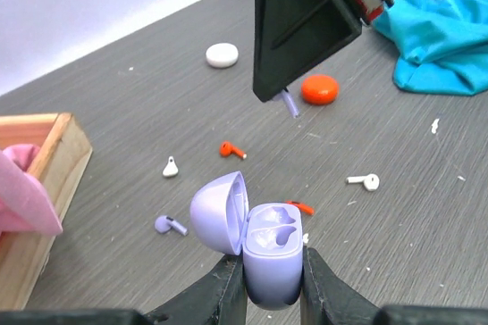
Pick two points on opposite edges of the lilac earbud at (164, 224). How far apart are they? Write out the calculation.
Physical size: about 2.8 cm
Endpoints: (154, 223), (183, 226)
Size in the image = sqrt((183 - 154)^2 + (226 - 223)^2) = 29 px
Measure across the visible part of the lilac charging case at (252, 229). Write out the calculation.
Physical size: about 4.5 cm
Endpoints: (212, 182), (299, 283)
Size in the image = sqrt((299 - 212)^2 + (283 - 182)^2) = 133 px
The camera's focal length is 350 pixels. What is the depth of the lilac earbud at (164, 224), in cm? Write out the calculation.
Depth = focal length * physical size / size in the image = 350 * 2.8 / 29 = 33.8 cm
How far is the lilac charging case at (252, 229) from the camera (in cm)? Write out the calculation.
Depth = focal length * physical size / size in the image = 350 * 4.5 / 133 = 11.8 cm
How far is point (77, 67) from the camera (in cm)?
55.8
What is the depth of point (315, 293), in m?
0.09
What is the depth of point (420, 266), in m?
0.30
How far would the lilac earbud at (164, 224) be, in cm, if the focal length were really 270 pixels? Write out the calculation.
Depth = focal length * physical size / size in the image = 270 * 2.8 / 29 = 26.1 cm
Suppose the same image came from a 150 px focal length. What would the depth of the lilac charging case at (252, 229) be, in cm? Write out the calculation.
Depth = focal length * physical size / size in the image = 150 * 4.5 / 133 = 5.1 cm
